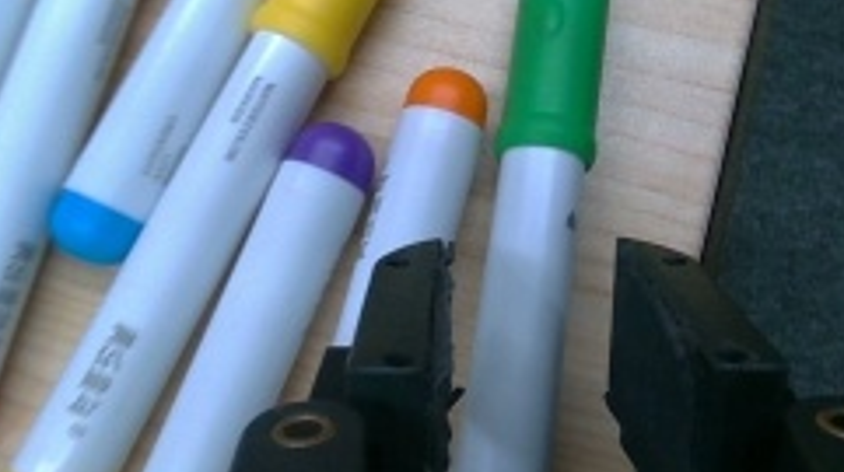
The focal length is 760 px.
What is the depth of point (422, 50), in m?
0.146
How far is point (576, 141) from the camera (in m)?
0.126
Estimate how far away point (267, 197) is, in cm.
12.8
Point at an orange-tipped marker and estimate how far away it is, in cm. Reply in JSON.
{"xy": [432, 159], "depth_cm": 12.8}
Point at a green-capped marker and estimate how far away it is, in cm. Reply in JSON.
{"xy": [551, 92], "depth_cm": 12.7}
